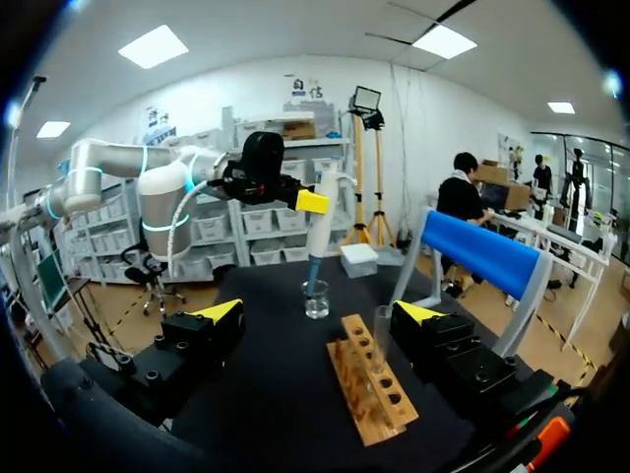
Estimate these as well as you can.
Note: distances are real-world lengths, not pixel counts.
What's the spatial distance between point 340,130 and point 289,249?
The distance is about 58.3 inches.

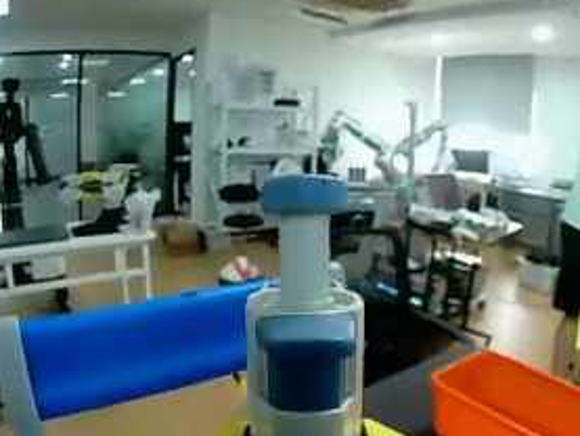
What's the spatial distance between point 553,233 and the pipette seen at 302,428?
The distance is about 174.7 inches.

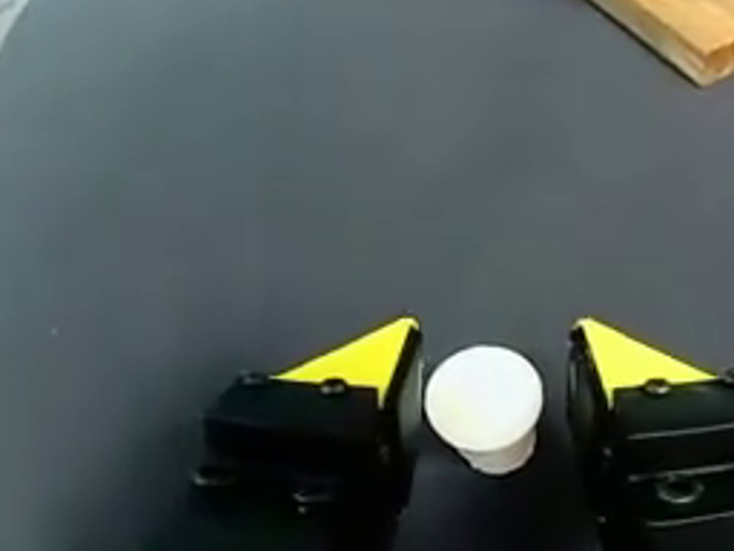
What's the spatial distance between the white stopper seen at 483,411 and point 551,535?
The distance is about 1.4 inches.

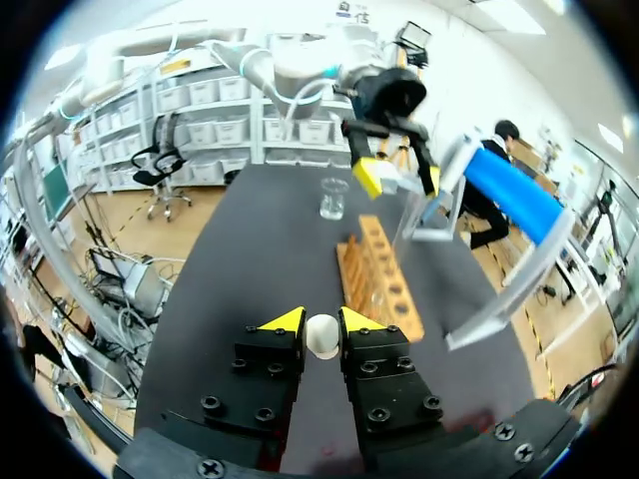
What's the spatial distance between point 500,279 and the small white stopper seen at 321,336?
The distance is about 84.8 inches.

